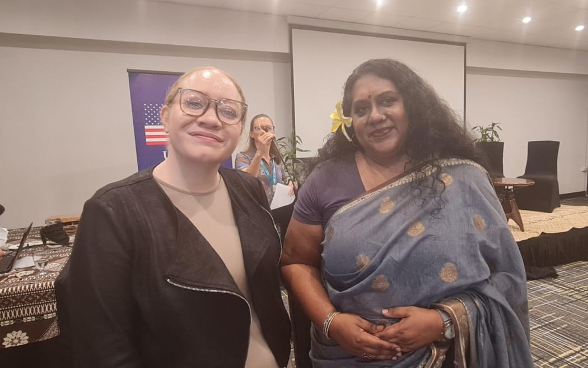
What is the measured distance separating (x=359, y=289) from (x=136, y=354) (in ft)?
1.91

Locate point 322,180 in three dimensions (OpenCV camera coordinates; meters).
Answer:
(0.09, -0.01, 1.12)

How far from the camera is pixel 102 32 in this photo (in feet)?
11.5

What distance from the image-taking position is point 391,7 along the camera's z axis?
4133 mm

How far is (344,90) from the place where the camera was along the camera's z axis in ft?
3.72

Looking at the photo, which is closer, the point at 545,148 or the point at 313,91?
the point at 313,91

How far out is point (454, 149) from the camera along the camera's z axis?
3.52 feet

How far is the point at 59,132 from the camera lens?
3.57 metres

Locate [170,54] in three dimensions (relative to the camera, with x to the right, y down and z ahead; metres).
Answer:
(-1.43, -1.51, 4.00)

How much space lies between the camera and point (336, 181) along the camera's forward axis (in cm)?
110

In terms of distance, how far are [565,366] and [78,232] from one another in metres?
2.37

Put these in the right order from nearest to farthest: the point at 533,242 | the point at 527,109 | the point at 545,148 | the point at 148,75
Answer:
1. the point at 533,242
2. the point at 148,75
3. the point at 545,148
4. the point at 527,109

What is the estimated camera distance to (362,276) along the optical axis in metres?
0.98

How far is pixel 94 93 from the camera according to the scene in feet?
12.0

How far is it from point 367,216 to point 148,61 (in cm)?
375

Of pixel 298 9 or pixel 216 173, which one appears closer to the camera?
pixel 216 173

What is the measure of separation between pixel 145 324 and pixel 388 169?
792mm

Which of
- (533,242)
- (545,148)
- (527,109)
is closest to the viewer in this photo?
(533,242)

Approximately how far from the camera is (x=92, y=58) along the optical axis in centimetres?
366

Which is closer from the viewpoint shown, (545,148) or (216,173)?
(216,173)

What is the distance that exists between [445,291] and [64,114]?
398 centimetres

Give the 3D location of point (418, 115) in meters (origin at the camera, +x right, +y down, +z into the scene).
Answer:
(0.37, -0.21, 1.03)

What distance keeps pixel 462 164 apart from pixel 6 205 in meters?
4.16
